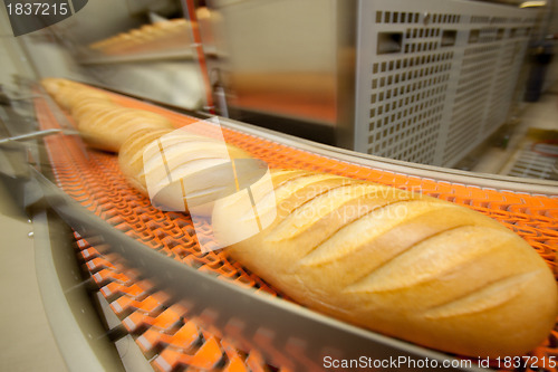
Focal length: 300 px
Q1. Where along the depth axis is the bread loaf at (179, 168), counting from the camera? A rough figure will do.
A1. 50 cm

